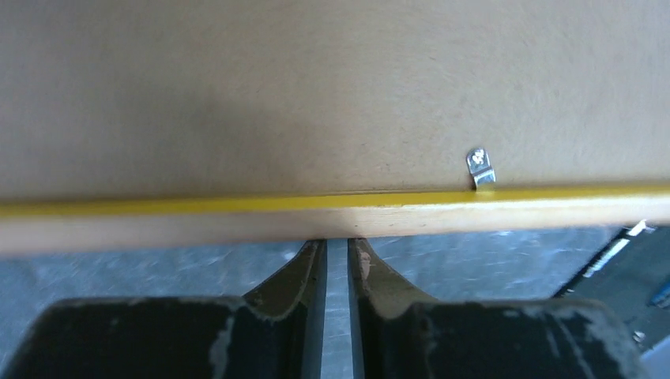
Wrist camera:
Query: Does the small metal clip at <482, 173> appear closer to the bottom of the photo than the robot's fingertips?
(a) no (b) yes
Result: a
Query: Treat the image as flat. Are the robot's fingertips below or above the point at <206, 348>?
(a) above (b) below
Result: a
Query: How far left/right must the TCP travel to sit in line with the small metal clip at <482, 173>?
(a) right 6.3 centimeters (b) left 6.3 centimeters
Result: a
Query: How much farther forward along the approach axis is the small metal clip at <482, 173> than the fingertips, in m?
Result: 0.018 meters
